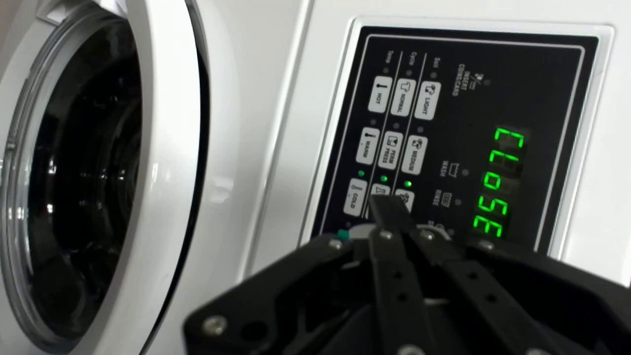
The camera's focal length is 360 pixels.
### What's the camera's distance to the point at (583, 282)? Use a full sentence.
Measured from the camera, the point at (583, 282) is 10.1 cm away.

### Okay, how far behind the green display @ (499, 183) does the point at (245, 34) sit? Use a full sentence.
Along the viewing axis, the point at (245, 34) lies beyond the green display @ (499, 183) by 9.0 cm.

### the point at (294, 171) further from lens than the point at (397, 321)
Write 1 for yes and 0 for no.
1

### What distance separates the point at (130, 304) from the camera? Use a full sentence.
Along the camera's viewing axis, the point at (130, 304) is 27.9 cm out.

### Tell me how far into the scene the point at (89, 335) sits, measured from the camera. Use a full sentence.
The camera is separated from the point at (89, 335) by 30.0 cm.

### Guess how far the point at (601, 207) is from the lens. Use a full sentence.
Measured from the camera, the point at (601, 207) is 17.9 cm away.

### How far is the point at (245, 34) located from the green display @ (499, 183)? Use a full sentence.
Going straight from the point at (245, 34) to the green display @ (499, 183) covers 21.4 cm.

